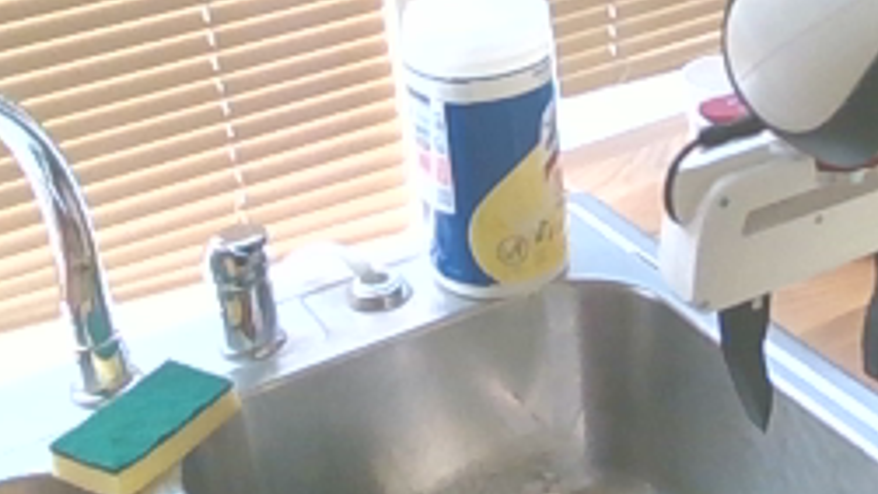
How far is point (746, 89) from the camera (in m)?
0.565
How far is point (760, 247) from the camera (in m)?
0.702
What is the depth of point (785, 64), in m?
0.541
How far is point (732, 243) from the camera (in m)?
0.692
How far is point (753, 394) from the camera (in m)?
0.755
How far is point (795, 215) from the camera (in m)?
0.707
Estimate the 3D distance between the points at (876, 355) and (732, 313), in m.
0.118
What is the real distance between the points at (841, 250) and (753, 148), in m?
0.084
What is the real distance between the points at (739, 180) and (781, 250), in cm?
5.5
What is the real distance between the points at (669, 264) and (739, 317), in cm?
5.8
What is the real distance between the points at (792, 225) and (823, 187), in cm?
2.6
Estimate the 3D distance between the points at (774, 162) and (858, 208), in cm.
6.9
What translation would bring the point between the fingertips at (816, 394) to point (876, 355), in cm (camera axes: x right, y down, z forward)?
3.7, -2.0, 1.0
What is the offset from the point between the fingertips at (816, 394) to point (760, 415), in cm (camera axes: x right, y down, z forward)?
-3.7, 0.4, -3.4
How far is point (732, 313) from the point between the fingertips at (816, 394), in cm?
9.6
